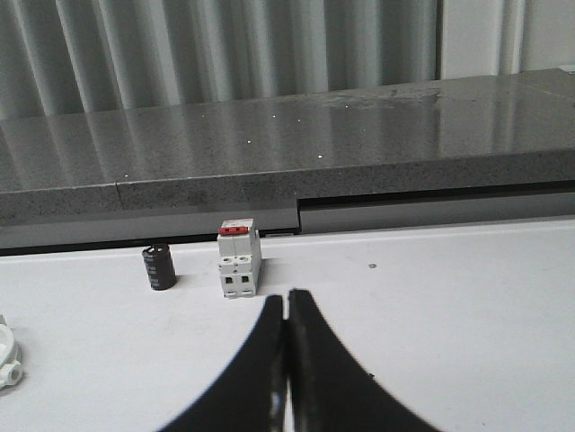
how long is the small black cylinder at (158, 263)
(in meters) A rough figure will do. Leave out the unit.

0.05

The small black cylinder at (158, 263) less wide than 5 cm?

Yes

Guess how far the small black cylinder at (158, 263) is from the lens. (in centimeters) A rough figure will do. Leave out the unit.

49

